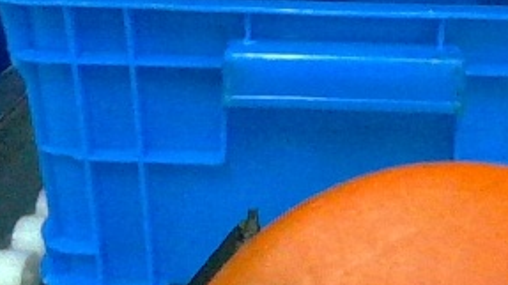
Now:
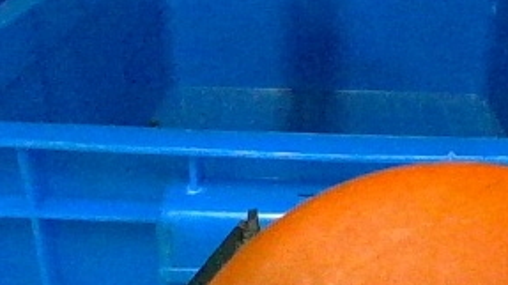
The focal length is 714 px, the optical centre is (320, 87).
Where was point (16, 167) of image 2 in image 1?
[120, 25]
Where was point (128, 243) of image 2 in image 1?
[198, 86]
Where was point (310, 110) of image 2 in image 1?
hidden
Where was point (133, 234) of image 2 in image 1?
[202, 79]
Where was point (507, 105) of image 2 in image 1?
hidden
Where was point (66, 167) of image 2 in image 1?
[157, 26]
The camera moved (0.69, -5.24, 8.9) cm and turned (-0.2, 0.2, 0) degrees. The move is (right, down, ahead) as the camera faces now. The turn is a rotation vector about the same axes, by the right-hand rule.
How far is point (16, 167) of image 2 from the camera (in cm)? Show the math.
Same point in image 1: (120, 25)
Lens distortion: small
With the camera's turn undone = (120, 25) rotated by (0.2, -0.2, 0) degrees = (117, 22)
Parallax in y = 22 − 167 = -145 px
Pixels from centre = 22 − 87 = -65 px
Depth = (focal length × move down − pixels from centre × move ahead) / parallax = (714 × (-5.24) − (-65) × 8.9) / (-145) = (-3741.36 − (-578.5)) / (-145) = -3162.86 / (-145) = 21.8 cm
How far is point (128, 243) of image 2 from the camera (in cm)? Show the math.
Same point in image 1: (198, 86)
Lens distortion: small
With the camera's turn undone = (198, 86) rotated by (0.2, -0.2, 0) degrees = (195, 84)
Parallax in y = 84 − 243 = -159 px
Pixels from centre = 84 − 87 = -3 px
Depth = (focal length × move down − pixels from centre × move ahead) / parallax = (714 × (-5.24) − (-3) × 8.9) / (-159) = (-3741.36 − (-26.7)) / (-159) = -3714.66 / (-159) = 23.4 cm
